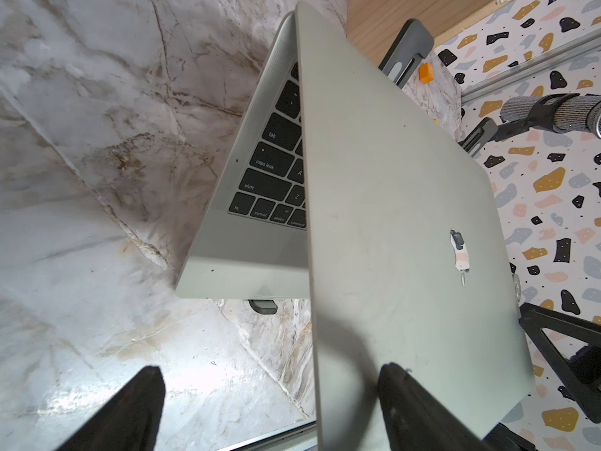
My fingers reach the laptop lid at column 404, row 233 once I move 2.8 inches right, 1.0 inches up and 2.4 inches forward.
